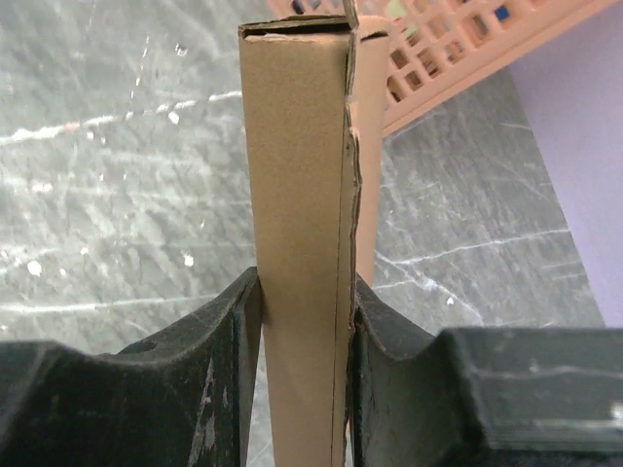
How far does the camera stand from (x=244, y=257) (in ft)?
1.000

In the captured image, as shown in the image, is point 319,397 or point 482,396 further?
point 319,397

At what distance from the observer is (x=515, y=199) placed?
47.7 cm

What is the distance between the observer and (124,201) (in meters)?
0.270

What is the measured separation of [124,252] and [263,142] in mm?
204

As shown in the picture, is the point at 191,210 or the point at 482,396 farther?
the point at 191,210

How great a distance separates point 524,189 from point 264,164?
0.475 m

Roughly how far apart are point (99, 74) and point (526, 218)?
1.576 ft

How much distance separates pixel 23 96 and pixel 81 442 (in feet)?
0.965

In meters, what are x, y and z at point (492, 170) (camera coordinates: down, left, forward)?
(-0.073, -0.212, 0.465)

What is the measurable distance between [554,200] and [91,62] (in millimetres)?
550

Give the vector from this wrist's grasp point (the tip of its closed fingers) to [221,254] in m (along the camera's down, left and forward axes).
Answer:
(0.002, 0.072, 0.147)

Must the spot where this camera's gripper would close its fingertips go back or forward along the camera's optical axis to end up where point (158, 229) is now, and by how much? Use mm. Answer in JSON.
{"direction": "forward", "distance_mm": 129}

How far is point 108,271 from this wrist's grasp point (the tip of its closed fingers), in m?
0.178

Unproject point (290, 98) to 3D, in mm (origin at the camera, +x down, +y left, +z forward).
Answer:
(-34, 7, 98)

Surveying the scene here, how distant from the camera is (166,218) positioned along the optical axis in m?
0.282

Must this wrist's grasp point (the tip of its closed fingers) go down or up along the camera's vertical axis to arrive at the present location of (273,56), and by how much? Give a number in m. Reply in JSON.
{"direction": "up", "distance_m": 0.060}

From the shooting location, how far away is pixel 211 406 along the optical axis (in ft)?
0.248

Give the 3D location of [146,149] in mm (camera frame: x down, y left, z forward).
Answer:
(-61, 128, 283)

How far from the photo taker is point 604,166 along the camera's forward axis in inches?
18.74

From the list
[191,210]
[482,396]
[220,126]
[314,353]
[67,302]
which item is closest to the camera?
[482,396]

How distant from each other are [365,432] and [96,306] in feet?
0.753

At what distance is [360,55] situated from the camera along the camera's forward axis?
9.4 centimetres

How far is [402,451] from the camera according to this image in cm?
6.2

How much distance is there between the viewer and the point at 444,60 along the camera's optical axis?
0.271m

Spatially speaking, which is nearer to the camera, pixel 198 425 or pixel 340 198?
pixel 198 425

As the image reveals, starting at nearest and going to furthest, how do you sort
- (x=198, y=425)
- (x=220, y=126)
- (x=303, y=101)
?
(x=198, y=425) → (x=303, y=101) → (x=220, y=126)
